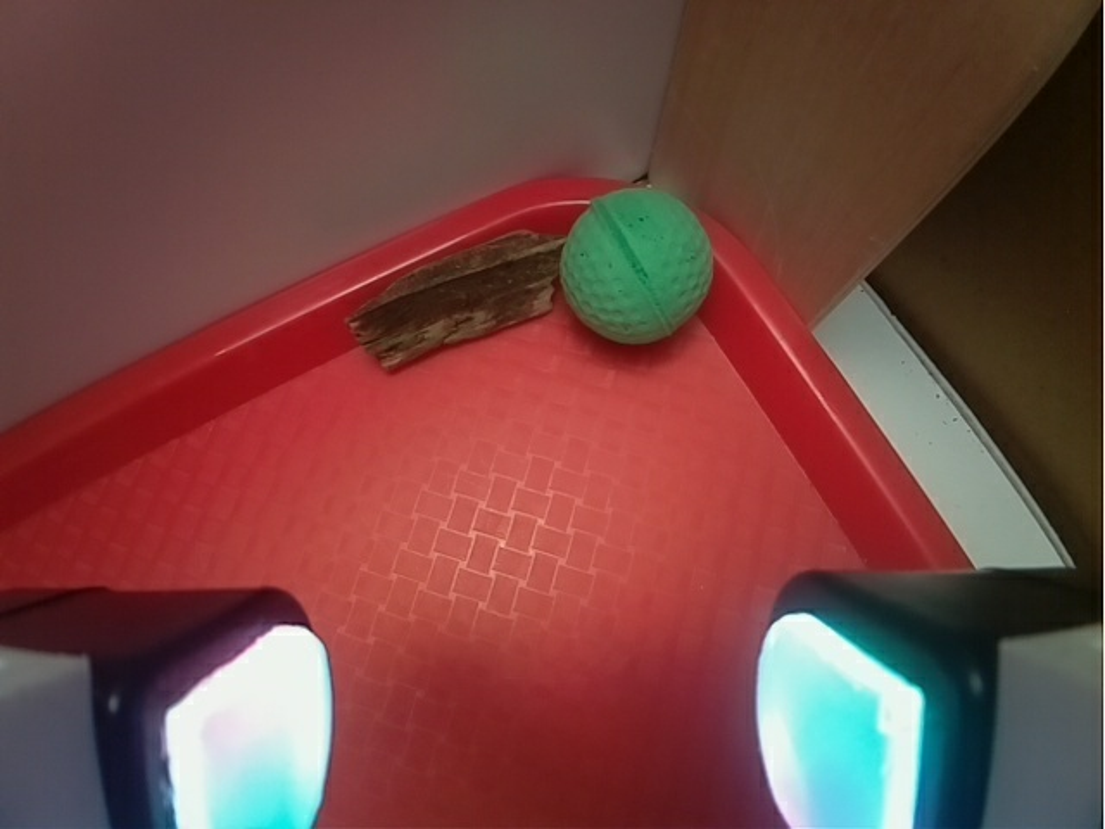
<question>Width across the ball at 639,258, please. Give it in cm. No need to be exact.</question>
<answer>4</answer>
